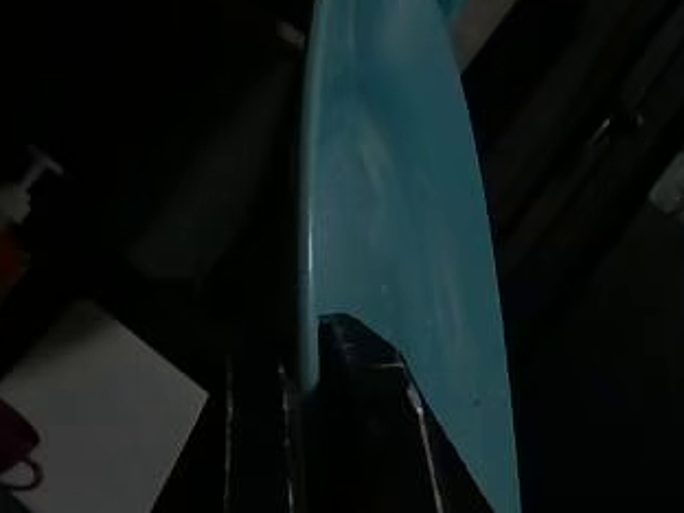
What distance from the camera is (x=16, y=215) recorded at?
690mm

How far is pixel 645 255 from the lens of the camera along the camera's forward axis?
40.33 inches

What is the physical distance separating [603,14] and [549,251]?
0.884 feet

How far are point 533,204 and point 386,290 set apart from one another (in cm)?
84.8

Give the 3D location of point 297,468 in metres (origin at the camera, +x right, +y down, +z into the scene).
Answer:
(-0.004, 0.018, 0.077)

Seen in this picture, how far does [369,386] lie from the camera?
85mm

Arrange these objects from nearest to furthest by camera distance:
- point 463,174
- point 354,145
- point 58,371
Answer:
1. point 354,145
2. point 463,174
3. point 58,371

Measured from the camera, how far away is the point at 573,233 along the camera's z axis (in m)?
1.02

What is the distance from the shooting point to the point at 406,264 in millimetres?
215

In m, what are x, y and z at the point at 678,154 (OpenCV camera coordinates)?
(0.366, -0.113, 1.034)

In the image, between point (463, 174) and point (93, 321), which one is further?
point (93, 321)

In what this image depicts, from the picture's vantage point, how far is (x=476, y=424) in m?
0.25

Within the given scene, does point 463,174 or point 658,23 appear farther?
point 658,23

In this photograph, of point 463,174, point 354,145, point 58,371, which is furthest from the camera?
point 58,371

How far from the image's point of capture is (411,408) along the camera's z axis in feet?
0.27

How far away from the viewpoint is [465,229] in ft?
0.83

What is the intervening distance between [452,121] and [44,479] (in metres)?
0.63

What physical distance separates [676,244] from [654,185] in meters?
0.07

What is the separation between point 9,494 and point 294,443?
29.14 inches

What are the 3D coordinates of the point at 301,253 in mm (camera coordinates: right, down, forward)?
(-5, 0, 107)

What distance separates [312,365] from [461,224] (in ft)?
0.53

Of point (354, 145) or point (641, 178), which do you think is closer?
point (354, 145)

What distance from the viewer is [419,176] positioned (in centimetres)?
22.7
